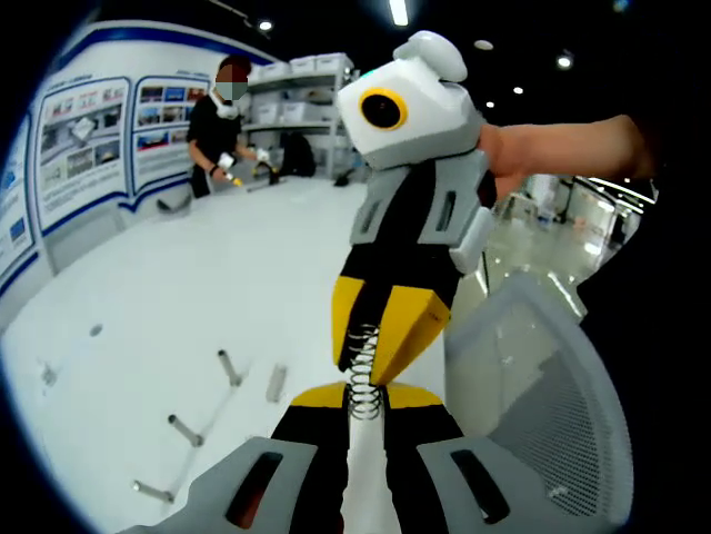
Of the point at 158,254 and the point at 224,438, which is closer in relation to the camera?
the point at 224,438

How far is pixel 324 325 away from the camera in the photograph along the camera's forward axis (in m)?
0.356

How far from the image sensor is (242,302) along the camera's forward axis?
1.232 feet

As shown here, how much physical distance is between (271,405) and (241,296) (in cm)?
22.5

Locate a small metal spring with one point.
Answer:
(361,373)

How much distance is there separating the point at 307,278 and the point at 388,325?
15.07 inches

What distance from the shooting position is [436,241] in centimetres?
10.2

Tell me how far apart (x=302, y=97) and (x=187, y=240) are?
355.8 centimetres

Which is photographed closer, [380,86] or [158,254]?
[380,86]

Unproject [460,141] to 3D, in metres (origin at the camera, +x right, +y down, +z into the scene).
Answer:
(0.053, -0.069, 0.103)

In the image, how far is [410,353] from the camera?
9.8 centimetres

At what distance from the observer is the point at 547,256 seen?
304.0 cm

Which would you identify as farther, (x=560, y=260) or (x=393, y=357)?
(x=560, y=260)

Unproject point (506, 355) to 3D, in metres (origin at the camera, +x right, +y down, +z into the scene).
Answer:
(0.189, 0.107, 0.249)

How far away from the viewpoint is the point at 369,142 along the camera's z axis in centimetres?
12.7

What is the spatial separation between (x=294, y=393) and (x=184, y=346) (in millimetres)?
186

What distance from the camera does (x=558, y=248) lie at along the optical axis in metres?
3.345

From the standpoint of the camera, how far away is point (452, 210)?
0.110 meters
